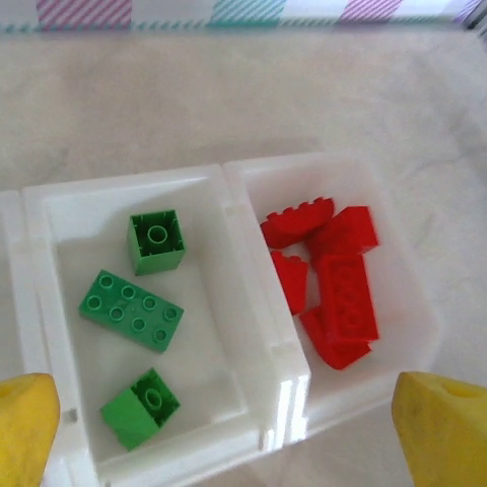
Q1. Poking the green lego at column 136, row 415 so it moves away from the image's vertical centre line: left or right side?
A1. right

Q2. If you covered the half of the photo that doesn't show the green plastic brick at column 116, row 303, which half would stay visible, left or right?
A2. left

